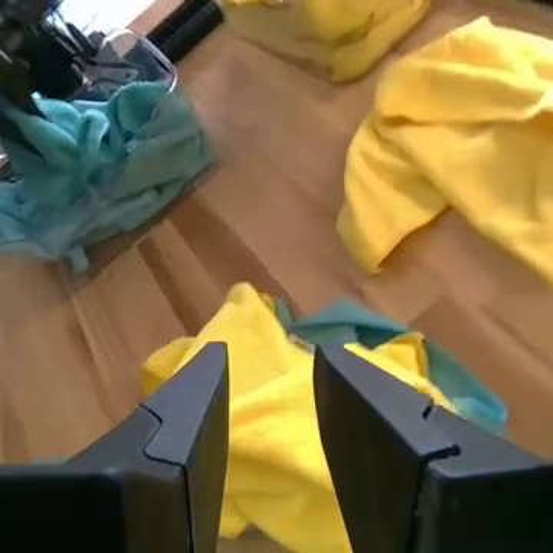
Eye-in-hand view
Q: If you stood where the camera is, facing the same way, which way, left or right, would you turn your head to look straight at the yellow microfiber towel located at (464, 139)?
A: Right.
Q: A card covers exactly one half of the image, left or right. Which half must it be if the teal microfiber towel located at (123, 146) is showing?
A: Right.
